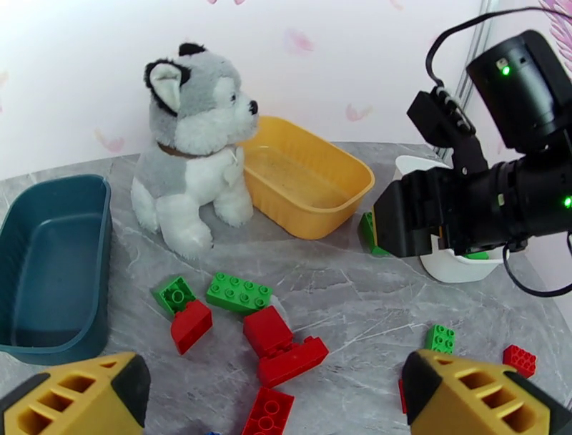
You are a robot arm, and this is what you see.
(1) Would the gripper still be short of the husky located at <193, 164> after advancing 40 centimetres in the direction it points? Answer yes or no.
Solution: no
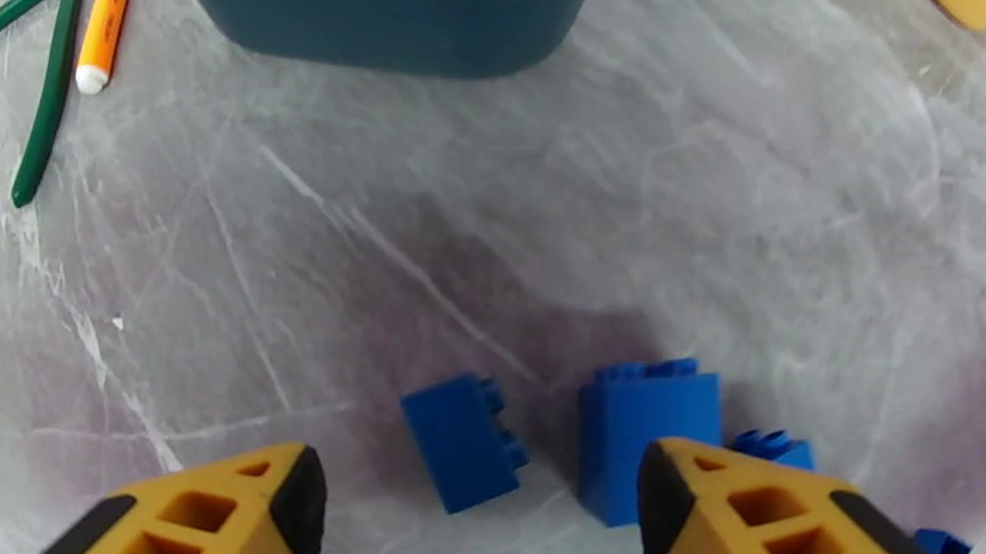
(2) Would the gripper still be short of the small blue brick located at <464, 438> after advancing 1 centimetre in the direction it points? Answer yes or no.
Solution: yes
